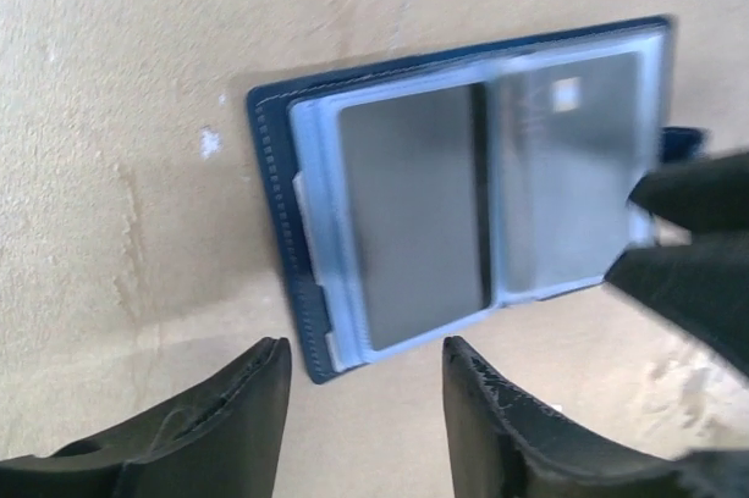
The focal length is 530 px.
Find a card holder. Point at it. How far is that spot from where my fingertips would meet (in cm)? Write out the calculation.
Where the fingertips would meet: pixel (365, 349), depth ≈ 14.8 cm
Card holder: pixel (455, 160), depth ≈ 17.6 cm
Ahead = object depth - fingertip depth = 17.6 - 14.8 = 2.8 cm
Right of the fingertips ≈ 2.9 cm
Down from the fingertips ≈ -5.8 cm
Total distance = √(ahead² + right² + down²) = √(2.8² + 2.9² + (-5.8)²) = 7.1 cm
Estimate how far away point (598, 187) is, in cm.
19.9
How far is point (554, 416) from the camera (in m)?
0.09
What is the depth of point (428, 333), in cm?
19.5
